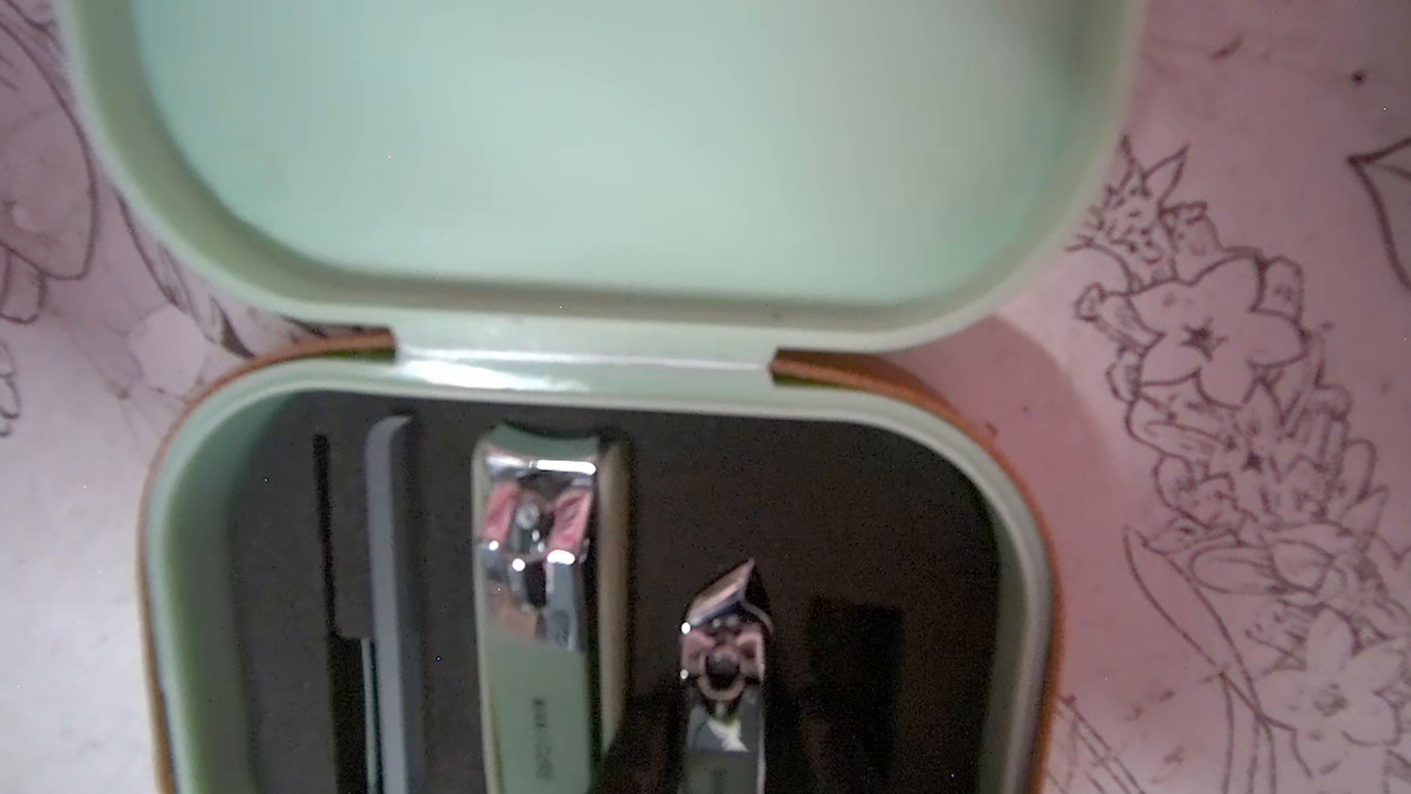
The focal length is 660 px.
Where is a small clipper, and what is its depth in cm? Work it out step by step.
Pixel: (547, 483)
Edges: (481, 678), (621, 676)
Span in pixels = sqrt((621 - 481)**2 + (678 - 676)**2) = 140 px
Physical span ~ 1.8 cm
Distance = focal length * physical span / span in pixels = 660 * 1.8 / 140 = 8.5 cm
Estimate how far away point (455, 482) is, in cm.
8.7
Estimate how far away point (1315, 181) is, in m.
0.083
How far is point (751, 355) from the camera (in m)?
0.078
